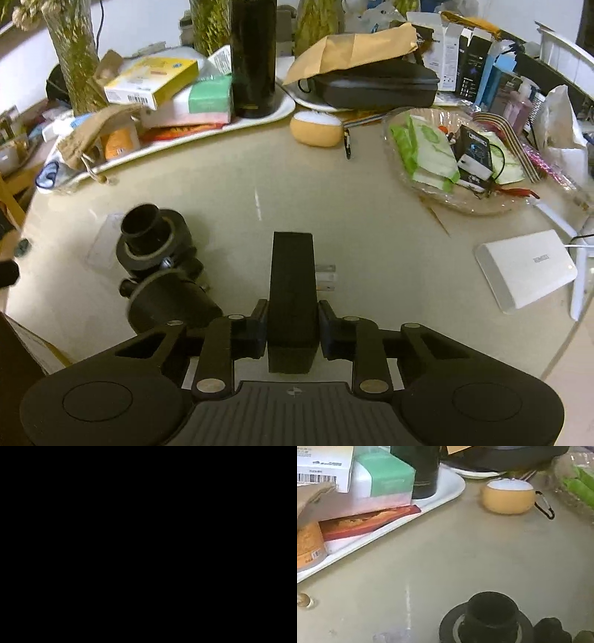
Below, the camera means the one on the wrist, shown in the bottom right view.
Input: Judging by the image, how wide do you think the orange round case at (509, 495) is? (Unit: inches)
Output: 1.8 inches.
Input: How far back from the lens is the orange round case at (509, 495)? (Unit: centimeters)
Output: 45.2 centimeters.
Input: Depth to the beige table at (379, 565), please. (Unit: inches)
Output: 14.9 inches.
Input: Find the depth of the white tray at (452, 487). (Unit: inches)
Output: 19.3 inches.
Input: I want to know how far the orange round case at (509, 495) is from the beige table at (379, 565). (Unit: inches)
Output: 7.3 inches.
